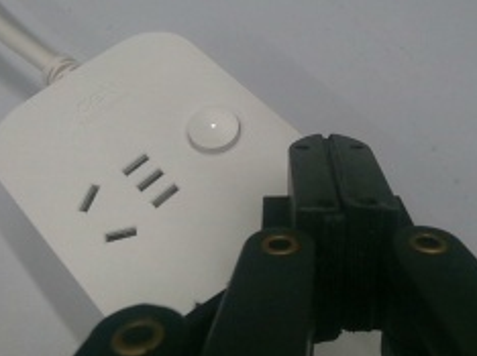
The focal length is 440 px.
Suppose an object were set at the exact midpoint of the white power strip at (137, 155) and the round white button at (213, 125). Would it show up left of the white power strip in the image?
No
In a mirror-image copy of this photo, is the white power strip to the right or left of the round white button at (213, 125)?
Right
